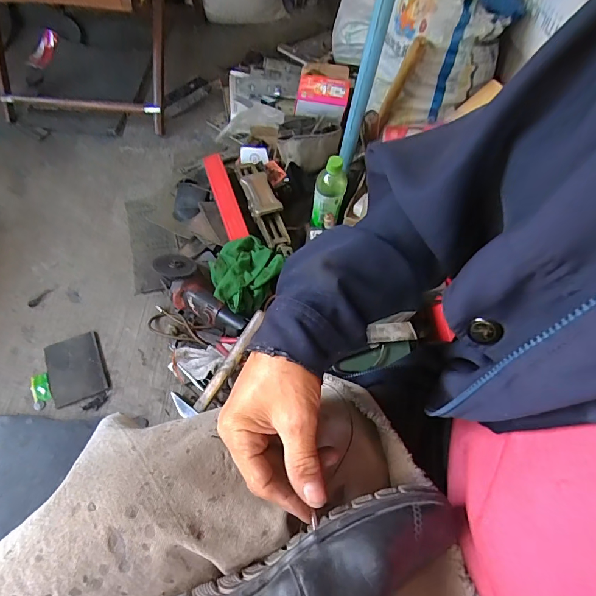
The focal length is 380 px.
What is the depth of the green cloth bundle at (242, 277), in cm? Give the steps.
Endpoints: (264, 244), (224, 304)
Actual size ≈ 15.5 cm
Apparent size = sqrt((264 - 224)^2 + (304 - 244)^2) = 72 px
Depth = focal length * actual size / apparent size = 380 * 15.5 / 72 = 81.8 cm
